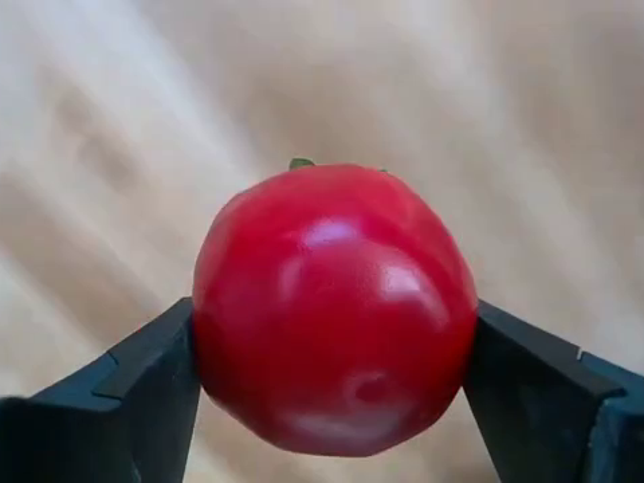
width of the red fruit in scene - 2.3 inches.
